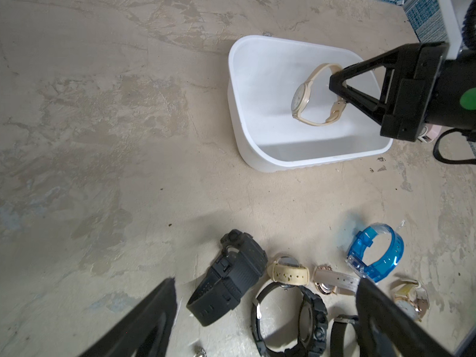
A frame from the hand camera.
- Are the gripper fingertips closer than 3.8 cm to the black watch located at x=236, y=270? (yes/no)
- No
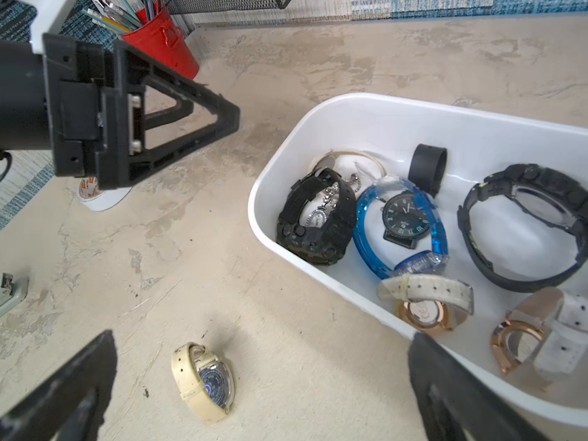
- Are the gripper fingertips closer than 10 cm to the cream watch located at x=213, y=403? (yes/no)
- No
